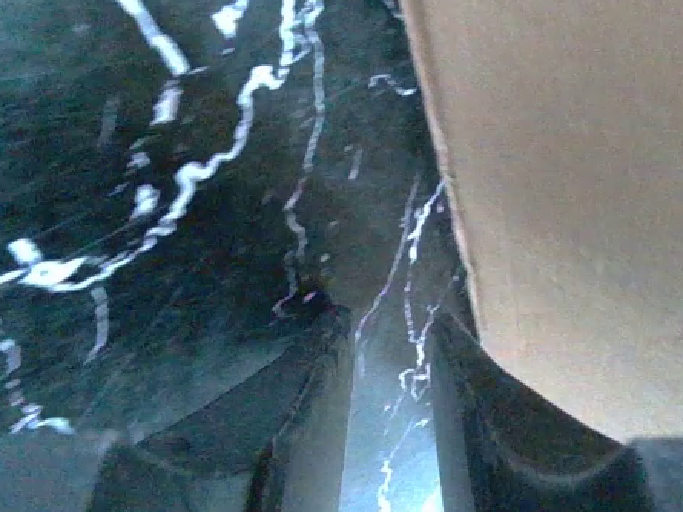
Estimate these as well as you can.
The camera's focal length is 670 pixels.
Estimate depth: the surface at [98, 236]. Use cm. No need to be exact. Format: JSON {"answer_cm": 10}
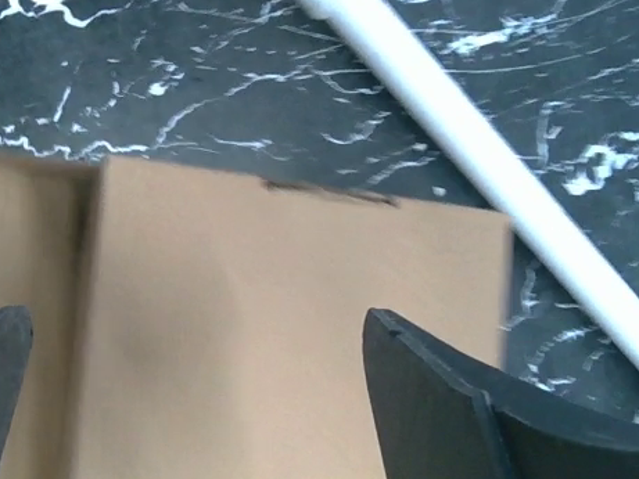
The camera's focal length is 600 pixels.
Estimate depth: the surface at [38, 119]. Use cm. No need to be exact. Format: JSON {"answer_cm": 25}
